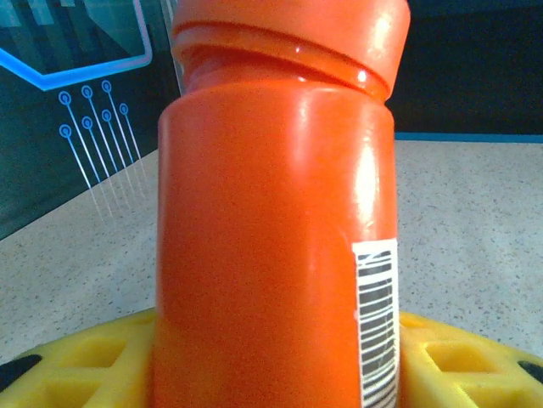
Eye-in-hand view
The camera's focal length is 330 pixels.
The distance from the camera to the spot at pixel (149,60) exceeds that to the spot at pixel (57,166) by 13.7 cm.
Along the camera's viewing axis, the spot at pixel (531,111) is 48.9 cm out.
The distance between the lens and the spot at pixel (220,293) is 5.2 cm.
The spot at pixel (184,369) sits 5.5 cm from the camera.
